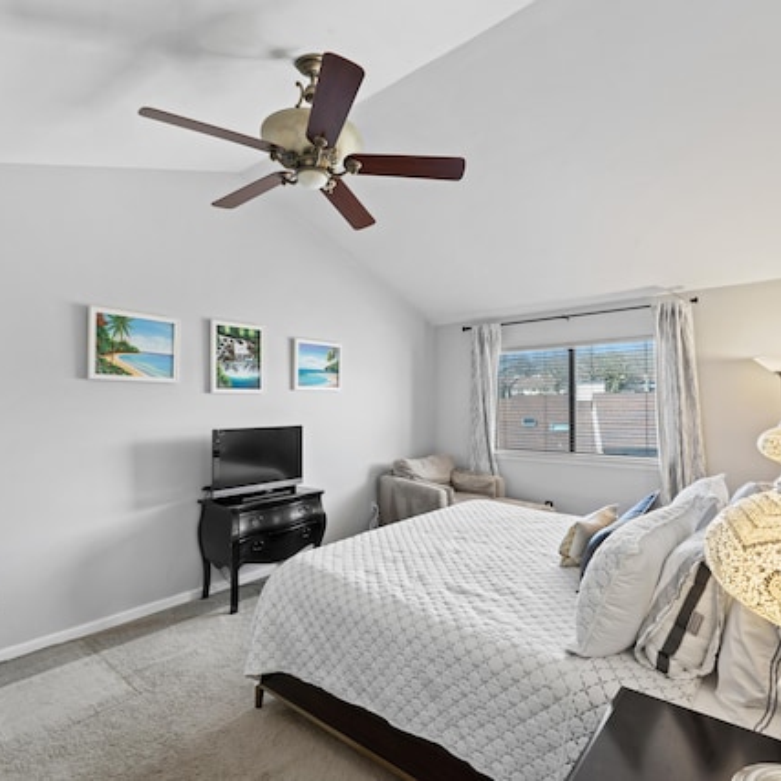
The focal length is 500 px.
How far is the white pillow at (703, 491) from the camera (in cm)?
227.5
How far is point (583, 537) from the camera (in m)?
2.266
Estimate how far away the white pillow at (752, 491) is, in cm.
224.6
